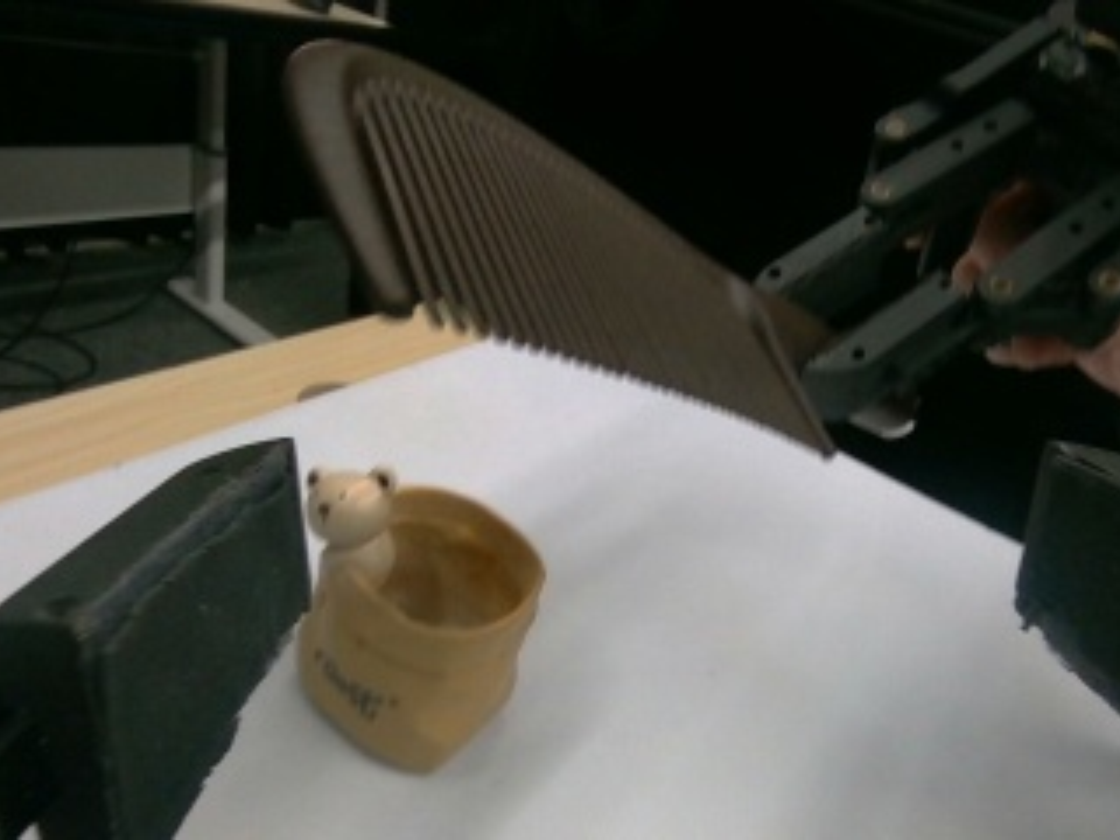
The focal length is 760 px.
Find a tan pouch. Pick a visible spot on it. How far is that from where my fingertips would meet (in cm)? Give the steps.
Where the fingertips would meet: at (659, 470), depth: about 11.4 cm
Tan pouch: at (407, 642), depth: about 24.4 cm
Ahead = object depth - fingertip depth = 24.4 - 11.4 = 13.0 cm
Right of the fingertips: about -7.0 cm
Down from the fingertips: about 6.4 cm
Distance = sqrt(ahead^2 + right^2 + down^2) = sqrt(13.0^2 + (-7.0)^2 + 6.4^2) = 16.1 cm
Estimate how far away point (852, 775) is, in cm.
33.2
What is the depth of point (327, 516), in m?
0.25
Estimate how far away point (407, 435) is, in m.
0.46
